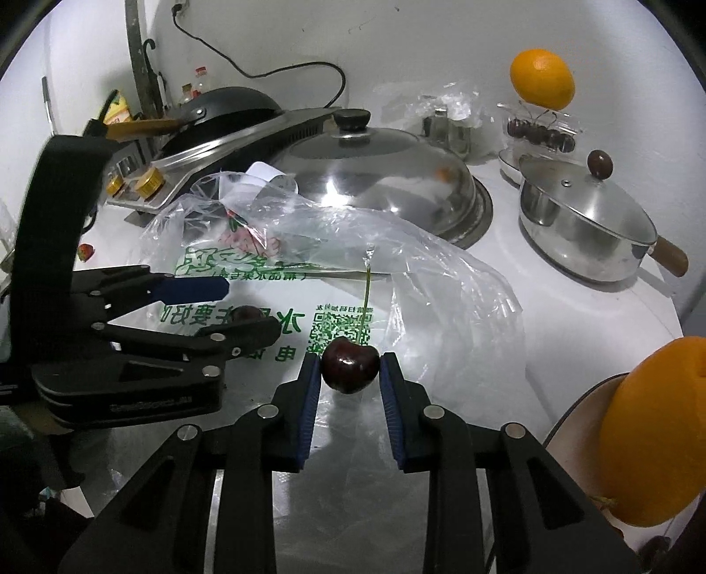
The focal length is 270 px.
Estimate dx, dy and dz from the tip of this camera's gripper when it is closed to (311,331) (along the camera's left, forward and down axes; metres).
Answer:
(0.027, 0.053, -0.007)

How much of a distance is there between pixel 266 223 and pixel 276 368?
11.1cm

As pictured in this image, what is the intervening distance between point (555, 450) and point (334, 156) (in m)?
0.297

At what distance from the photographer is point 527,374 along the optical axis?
13.9cm

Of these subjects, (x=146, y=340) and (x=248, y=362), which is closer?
(x=146, y=340)

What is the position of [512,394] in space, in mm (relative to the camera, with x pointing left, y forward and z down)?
(-66, 89, 43)

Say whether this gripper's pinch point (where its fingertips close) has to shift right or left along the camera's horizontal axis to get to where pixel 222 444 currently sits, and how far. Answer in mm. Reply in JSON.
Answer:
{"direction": "left", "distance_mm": 39}

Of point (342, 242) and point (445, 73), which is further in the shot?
point (445, 73)

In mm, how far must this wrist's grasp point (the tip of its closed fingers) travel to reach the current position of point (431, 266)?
62

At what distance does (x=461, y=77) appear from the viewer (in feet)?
1.176

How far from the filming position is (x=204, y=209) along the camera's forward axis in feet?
0.736

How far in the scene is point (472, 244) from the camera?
234 millimetres

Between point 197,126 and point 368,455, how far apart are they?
546 mm

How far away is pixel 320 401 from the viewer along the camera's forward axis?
0.473 feet

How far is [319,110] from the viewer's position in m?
0.453

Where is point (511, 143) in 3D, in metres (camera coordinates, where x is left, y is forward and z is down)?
(-0.236, 0.302, -0.211)

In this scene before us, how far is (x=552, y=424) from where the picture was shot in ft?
0.367

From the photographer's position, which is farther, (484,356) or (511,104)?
(511,104)

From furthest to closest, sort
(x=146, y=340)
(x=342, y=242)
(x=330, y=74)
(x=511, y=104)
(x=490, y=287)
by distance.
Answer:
(x=330, y=74) > (x=511, y=104) > (x=342, y=242) > (x=490, y=287) > (x=146, y=340)

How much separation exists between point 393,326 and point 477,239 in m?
0.139

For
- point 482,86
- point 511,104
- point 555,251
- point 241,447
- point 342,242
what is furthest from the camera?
point 482,86

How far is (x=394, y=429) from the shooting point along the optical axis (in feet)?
0.267

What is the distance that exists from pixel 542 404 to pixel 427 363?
0.086 m

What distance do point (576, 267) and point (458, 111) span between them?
0.274 m

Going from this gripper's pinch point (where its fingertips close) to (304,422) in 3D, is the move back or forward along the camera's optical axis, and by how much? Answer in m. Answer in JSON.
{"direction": "back", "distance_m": 0.049}

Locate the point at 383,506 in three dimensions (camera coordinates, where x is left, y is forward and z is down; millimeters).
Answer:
(-16, 98, 104)

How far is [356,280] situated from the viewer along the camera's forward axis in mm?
212
